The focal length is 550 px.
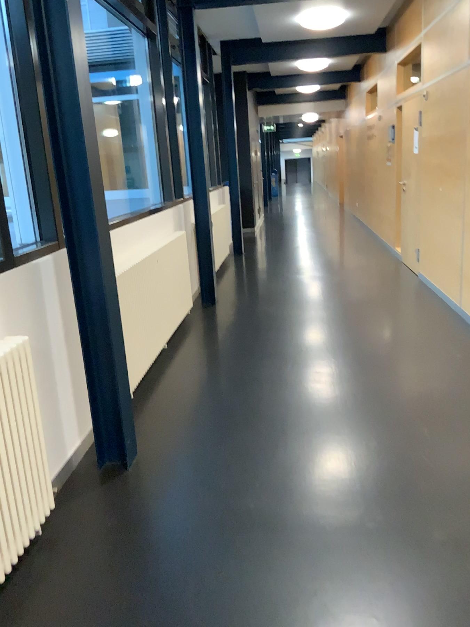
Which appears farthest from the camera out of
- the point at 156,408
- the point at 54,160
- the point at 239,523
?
the point at 156,408

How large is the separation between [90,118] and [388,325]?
3157 mm

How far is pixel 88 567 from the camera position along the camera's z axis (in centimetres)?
207

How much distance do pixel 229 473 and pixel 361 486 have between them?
62cm

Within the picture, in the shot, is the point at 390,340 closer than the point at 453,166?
Yes

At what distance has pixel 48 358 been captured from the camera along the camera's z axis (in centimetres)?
255

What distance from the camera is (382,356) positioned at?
4.01 meters

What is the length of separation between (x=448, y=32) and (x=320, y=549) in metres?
4.42

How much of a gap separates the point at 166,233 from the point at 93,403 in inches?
79.4

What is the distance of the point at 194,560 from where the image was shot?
208 cm

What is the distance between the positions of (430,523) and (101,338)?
64.0 inches

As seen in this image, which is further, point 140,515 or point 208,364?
point 208,364

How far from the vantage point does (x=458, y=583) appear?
6.20 feet

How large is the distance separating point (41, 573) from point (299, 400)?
5.88ft

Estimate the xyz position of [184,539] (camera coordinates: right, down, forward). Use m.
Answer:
(-0.20, 0.89, 2.20)

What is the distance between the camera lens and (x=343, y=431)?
117 inches

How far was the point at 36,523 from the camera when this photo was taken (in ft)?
7.00

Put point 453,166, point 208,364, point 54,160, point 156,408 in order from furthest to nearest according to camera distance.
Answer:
1. point 453,166
2. point 208,364
3. point 156,408
4. point 54,160

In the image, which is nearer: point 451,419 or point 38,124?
point 38,124

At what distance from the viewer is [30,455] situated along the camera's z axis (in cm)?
209

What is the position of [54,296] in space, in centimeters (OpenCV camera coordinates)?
(-85, -8, 263)

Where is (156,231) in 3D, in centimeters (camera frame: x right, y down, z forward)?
(-60, -62, 419)

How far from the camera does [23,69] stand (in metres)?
2.59
